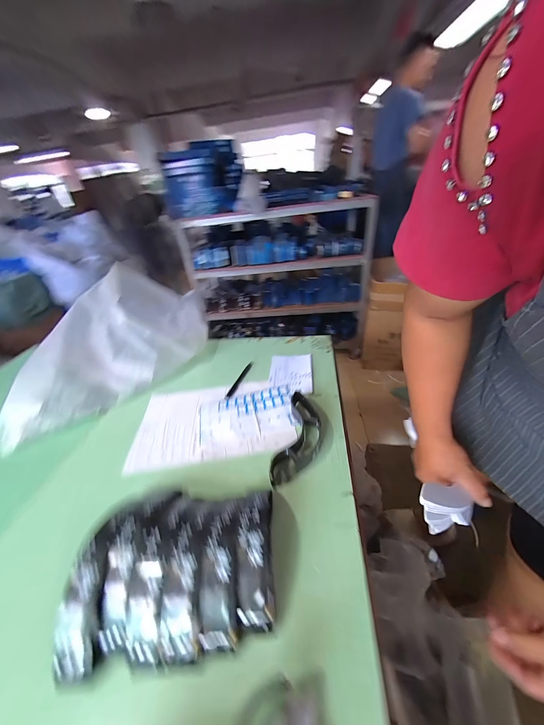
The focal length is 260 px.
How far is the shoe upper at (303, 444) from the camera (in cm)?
45.7
